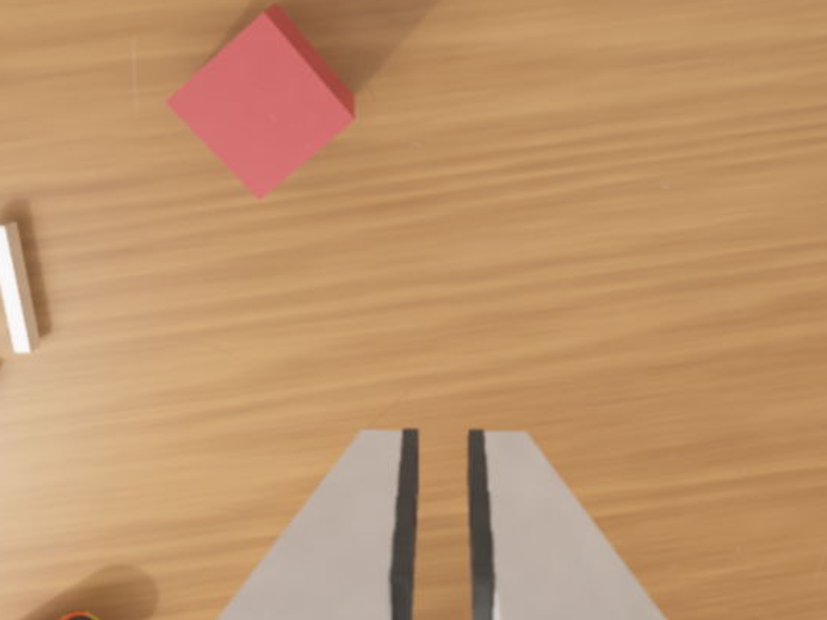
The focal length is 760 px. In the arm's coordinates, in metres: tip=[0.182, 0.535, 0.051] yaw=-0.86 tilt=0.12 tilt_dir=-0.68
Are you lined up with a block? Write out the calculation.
Block: at (265, 102)
Spot straight below the gripper: (397, 201)
Offset right in the picture ≈ -0.029 m
Offset up in the picture ≈ 0.033 m
Picture right, in the arm's axes = (cos(yaw), sin(yaw)) = (cos(-0.86), sin(-0.86)) = (0.652, -0.758)
Picture up, in the arm's axes = (-sin(yaw), cos(yaw)) = (0.758, 0.652)
Move = offset right × picture right + offset up × picture up = -0.029 × (0.652, -0.758) + 0.033 × (0.758, 0.652) = (0.006, 0.043) m
Target = tip + move = (0.182, 0.535) + (0.006, 0.043) = (0.188, 0.578) m
Distance to move = √(0.006² + 0.043²) = 0.043 m
Lined up (within 0.02 m)? 0.043 ≥ 0.02, so no
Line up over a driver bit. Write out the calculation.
Driver bit: at (14, 283)
Spot straight below the gripper: (397, 201)
Offset right in the picture ≈ -0.103 m
Offset up in the picture ≈ -0.017 m
Picture right, in the arm's axes = (cos(yaw), sin(yaw)) = (cos(-0.86), sin(-0.86)) = (0.652, -0.758)
Picture up, in the arm's axes = (-sin(yaw), cos(yaw)) = (0.758, 0.652)
Move = offset right × picture right + offset up × picture up = -0.103 × (0.652, -0.758) + (-0.017) × (0.758, 0.652) = (-0.080, 0.067) m
Target = tip + move = (0.182, 0.535) + (-0.080, 0.067) = (0.102, 0.602) m
Distance to move = √((-0.080)² + 0.067²) = 0.104 m
Lined up already (within 0.02 m)? 0.104 ≥ 0.02, so no
